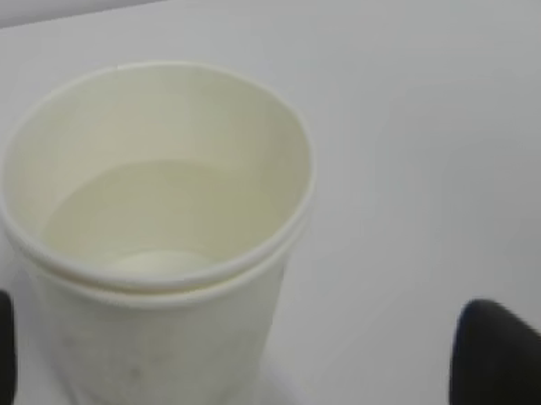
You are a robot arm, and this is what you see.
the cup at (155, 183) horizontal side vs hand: left
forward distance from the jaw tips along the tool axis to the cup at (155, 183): 7.9cm
